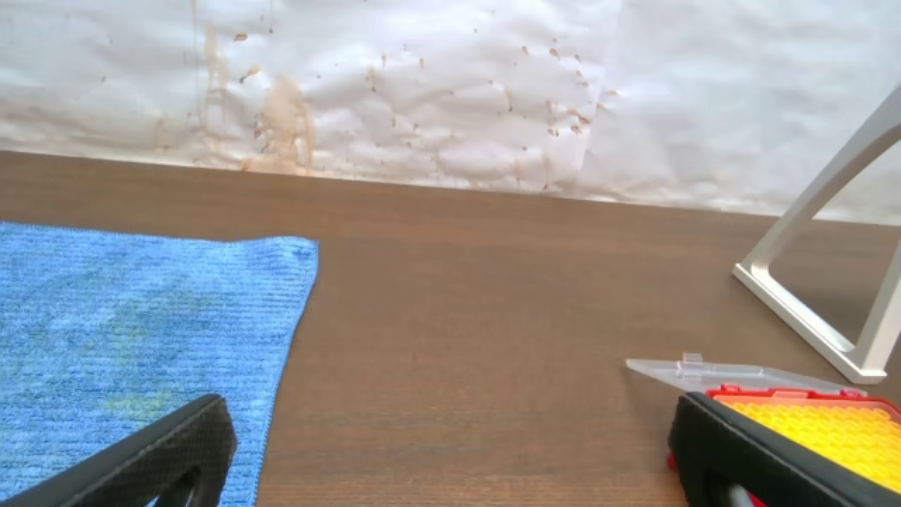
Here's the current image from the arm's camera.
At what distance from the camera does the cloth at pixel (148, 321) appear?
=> roughly 33.2 centimetres
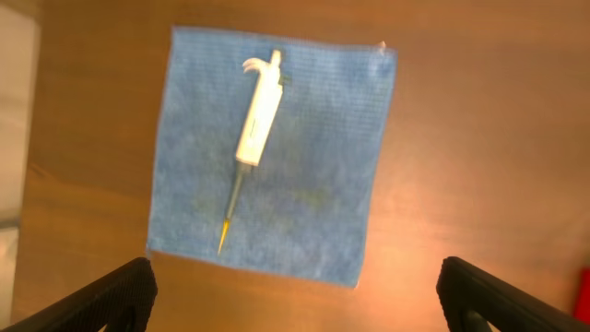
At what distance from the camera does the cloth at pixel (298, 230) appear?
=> roughly 39.1 centimetres
